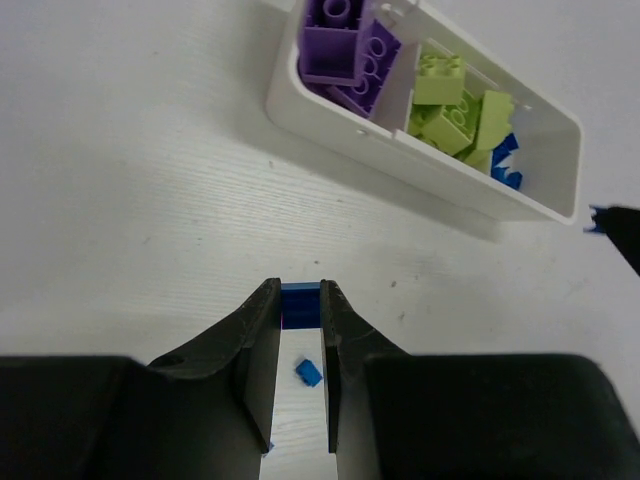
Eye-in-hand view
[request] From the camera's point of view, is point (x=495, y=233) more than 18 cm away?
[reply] yes
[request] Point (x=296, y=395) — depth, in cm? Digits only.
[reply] 25.9
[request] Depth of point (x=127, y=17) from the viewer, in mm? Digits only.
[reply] 221
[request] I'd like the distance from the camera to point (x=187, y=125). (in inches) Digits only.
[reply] 9.2
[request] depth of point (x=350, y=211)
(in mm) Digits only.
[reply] 289
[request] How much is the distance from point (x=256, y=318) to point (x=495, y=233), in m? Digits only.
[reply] 0.324
